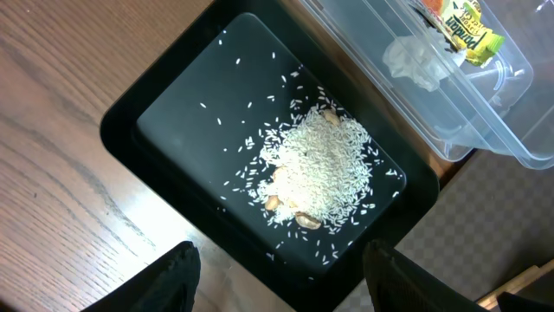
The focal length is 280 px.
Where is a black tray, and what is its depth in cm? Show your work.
Pixel: (164, 135)
Edge pixels: (201, 230), (346, 79)
Apparent span = √((346 − 201)² + (230 − 79)²) = 209 px
Real span ≈ 20.1 cm
Distance from the camera = focal length × real span / apparent span = 280 × 20.1 / 209 = 26.9 cm
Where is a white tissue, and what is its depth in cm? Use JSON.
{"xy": [410, 59], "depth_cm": 23.9}
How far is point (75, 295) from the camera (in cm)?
27.9
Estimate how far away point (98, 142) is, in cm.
26.6
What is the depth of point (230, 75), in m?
0.272
